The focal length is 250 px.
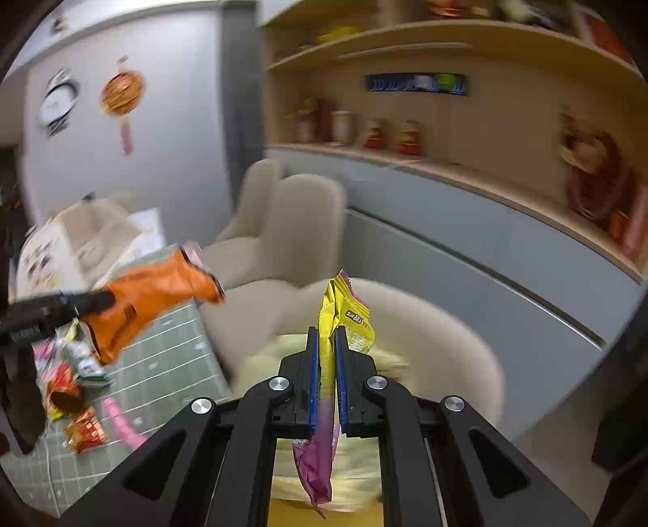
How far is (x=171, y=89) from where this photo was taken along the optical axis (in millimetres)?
1289

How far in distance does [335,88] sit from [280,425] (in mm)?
1415

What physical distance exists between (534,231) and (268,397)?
0.629 m

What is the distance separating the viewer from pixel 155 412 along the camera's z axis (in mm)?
268

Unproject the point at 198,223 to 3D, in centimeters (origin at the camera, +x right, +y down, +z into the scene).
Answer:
(-113.7, -44.8, 203.0)

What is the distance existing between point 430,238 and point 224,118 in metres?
1.840

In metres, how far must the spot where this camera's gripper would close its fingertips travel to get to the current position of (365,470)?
0.169

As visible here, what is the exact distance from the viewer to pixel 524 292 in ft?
1.611

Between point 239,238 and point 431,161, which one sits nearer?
point 431,161

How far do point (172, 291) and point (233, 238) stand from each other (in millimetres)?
1378

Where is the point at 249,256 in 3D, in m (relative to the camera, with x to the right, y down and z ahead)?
(-0.378, -0.082, 1.226)

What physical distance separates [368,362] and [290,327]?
0.302 m

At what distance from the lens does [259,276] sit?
1111mm

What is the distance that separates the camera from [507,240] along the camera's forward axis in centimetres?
49.2

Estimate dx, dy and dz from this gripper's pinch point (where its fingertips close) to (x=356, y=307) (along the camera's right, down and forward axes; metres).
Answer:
(0.017, -0.017, 0.007)

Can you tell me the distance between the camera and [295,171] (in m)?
1.118

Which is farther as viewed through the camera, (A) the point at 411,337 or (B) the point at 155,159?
(B) the point at 155,159

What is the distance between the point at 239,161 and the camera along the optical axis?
65.14 inches

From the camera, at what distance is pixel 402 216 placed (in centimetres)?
74.3

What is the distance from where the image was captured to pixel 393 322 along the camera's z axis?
312 mm

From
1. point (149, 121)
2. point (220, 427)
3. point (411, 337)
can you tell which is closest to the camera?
point (220, 427)

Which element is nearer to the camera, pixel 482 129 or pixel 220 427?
pixel 220 427

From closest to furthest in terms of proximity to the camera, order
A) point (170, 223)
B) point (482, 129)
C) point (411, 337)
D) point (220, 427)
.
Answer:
point (220, 427)
point (411, 337)
point (482, 129)
point (170, 223)

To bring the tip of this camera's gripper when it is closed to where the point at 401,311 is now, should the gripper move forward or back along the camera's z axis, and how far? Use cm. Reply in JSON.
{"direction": "forward", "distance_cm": 18.1}

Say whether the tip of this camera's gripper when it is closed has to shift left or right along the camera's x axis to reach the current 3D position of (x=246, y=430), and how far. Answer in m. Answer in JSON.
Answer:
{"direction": "left", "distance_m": 0.022}

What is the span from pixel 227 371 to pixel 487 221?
88.8 centimetres

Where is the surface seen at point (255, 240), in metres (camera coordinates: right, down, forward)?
(-0.394, -0.184, 1.393)
